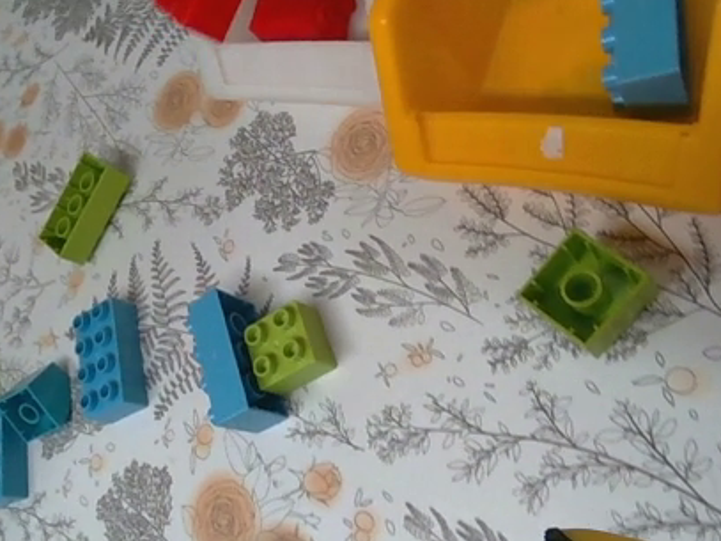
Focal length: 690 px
gripper aperture needed for the small light green plastic brick at pixel x=590, y=293? No need to be exact.
3 centimetres
Say which is nearer to the lens: the blue brick at pixel x=220, y=316 or the small light green plastic brick at pixel x=590, y=293.
Options: the small light green plastic brick | the blue brick
the small light green plastic brick
